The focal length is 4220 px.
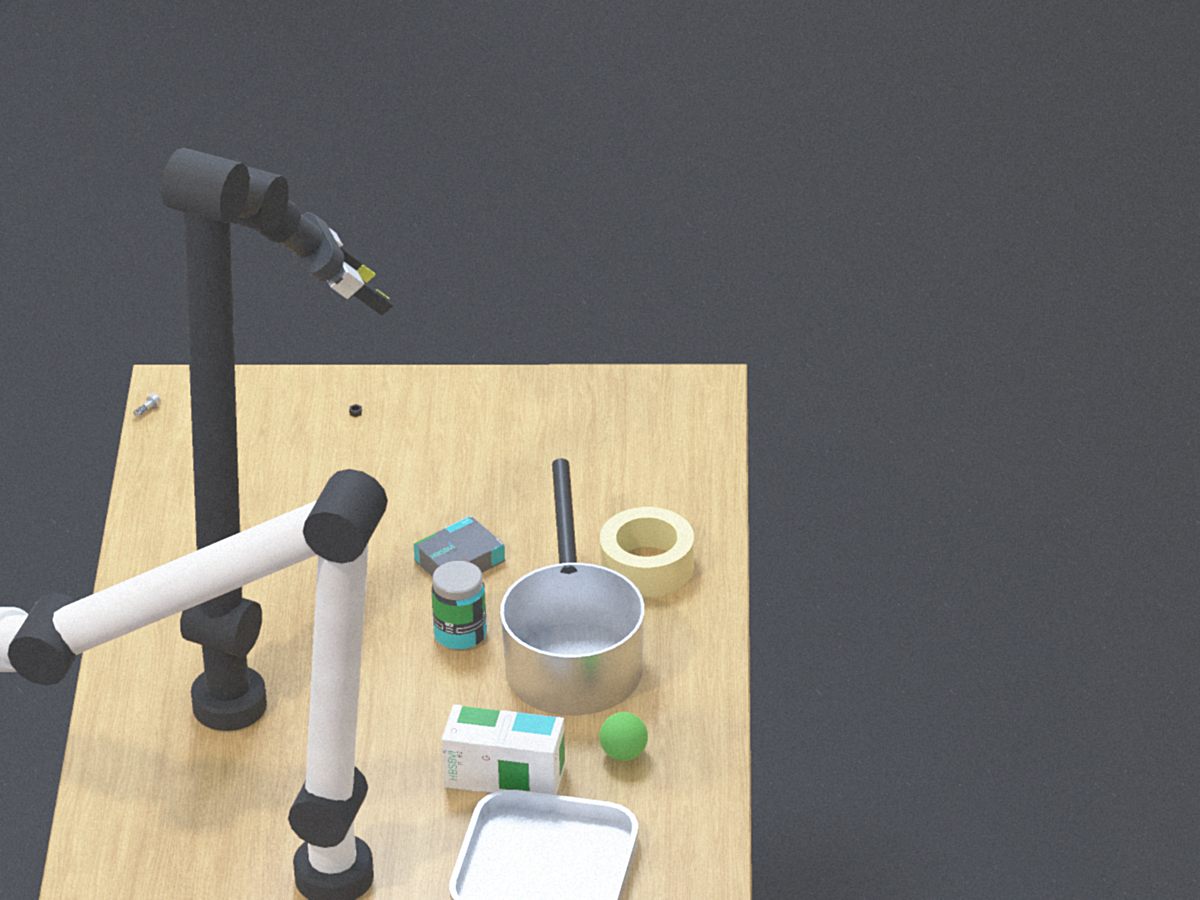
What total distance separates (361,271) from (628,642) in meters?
0.563

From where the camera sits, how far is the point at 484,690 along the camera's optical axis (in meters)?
5.022

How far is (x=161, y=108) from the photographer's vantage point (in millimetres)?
7335

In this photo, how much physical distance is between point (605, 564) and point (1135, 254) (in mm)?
2046

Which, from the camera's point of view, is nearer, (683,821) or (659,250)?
(683,821)

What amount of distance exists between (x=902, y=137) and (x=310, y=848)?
2.811 meters

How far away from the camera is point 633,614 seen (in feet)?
16.543

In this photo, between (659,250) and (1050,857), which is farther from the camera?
(659,250)

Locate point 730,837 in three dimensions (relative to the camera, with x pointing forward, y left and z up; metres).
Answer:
(4.819, -0.149, -0.443)

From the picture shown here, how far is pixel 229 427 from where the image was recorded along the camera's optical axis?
474.8cm

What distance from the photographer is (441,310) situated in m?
6.862

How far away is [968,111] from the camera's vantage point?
23.893 feet

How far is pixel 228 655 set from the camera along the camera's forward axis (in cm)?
492.1

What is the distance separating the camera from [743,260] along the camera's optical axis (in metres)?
6.955

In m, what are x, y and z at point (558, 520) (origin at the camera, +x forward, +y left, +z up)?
(5.104, 0.050, -0.085)

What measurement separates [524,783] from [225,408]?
1.839ft

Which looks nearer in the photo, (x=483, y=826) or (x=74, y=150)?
(x=483, y=826)
